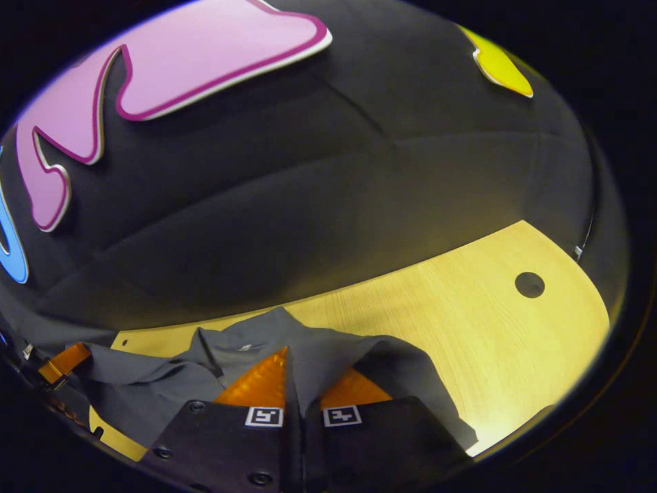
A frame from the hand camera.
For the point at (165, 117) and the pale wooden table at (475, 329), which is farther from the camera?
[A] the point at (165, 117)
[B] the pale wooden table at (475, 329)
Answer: B
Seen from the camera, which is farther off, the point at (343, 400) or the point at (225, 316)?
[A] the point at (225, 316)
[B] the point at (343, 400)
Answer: A
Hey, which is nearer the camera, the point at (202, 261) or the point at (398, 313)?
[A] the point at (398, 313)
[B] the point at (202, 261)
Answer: B
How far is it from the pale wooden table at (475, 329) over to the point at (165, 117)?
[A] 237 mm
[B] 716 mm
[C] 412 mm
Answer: C
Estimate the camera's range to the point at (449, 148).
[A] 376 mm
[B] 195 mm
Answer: B
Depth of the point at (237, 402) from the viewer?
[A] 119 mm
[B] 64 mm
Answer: B
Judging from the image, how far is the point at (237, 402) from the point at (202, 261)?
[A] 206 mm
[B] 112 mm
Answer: A
